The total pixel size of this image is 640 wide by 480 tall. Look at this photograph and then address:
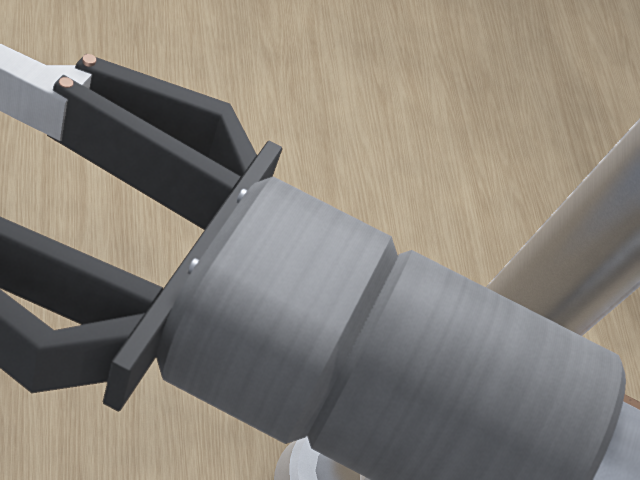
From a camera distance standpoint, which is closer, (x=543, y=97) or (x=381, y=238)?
(x=381, y=238)

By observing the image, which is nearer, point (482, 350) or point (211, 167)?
point (482, 350)

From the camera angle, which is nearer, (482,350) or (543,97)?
(482,350)

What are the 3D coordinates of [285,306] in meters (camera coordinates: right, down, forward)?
(-0.010, 0.019, 0.308)

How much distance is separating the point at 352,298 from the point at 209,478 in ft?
1.305

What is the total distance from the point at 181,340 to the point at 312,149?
55.2 cm

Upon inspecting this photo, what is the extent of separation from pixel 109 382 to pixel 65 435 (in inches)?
14.79

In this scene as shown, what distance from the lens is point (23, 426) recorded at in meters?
0.651

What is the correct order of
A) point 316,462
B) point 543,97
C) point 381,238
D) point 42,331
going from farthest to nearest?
1. point 543,97
2. point 316,462
3. point 381,238
4. point 42,331

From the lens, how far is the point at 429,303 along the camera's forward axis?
0.310 metres

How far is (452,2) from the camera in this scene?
1.006m

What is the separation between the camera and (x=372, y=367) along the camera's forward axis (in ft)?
0.993

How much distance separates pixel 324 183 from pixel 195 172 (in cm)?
48.9

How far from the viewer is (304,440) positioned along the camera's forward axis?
68.3cm

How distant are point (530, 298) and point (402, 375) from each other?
0.165 metres

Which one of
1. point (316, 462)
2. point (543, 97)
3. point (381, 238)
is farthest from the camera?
point (543, 97)

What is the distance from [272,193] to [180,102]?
0.191ft

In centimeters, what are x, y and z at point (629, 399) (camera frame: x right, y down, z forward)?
(22.8, 11.8, 79.5)

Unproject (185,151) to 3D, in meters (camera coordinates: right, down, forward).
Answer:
(-0.044, -0.029, 0.353)

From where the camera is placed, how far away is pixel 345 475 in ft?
2.112

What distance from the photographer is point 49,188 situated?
0.737m

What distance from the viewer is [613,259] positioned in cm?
41.0

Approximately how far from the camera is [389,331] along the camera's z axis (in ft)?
0.998
